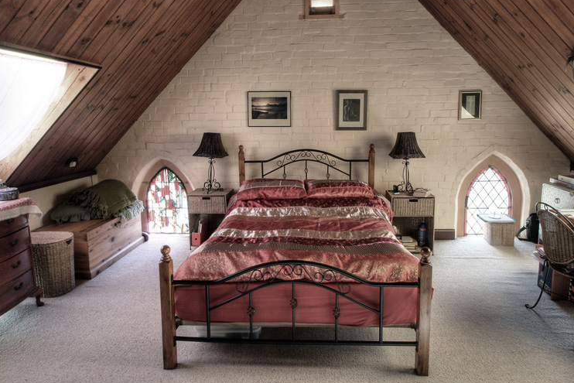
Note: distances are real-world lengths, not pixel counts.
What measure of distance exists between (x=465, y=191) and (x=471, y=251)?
35.5 inches

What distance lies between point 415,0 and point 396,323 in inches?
158

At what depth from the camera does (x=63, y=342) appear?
3071mm

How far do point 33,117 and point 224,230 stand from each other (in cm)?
201

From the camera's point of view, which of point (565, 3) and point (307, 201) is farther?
point (307, 201)

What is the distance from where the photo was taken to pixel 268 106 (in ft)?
16.4

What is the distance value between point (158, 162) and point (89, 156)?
0.87 metres

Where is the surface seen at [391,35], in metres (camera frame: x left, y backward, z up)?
(-1.36, -4.70, 2.04)

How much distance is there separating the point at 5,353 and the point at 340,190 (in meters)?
3.29

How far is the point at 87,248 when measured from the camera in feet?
13.6

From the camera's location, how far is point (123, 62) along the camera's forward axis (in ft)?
12.2

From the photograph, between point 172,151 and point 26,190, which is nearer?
point 26,190

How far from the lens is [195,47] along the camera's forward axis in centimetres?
482

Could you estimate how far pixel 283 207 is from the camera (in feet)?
13.5

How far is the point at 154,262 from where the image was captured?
4.57 metres

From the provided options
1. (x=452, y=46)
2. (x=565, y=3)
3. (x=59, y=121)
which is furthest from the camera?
(x=452, y=46)

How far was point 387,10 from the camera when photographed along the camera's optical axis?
464cm

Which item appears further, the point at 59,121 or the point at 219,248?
the point at 59,121

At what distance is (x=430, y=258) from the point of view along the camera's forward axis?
4.47 metres

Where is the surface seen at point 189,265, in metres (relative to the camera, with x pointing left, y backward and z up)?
(0.69, -2.73, -0.52)

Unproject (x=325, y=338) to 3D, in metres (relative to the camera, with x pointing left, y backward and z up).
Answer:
(-0.30, -2.96, -1.13)

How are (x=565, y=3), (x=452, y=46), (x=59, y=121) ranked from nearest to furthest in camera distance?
(x=565, y=3)
(x=59, y=121)
(x=452, y=46)

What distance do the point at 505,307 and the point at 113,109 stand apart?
179 inches
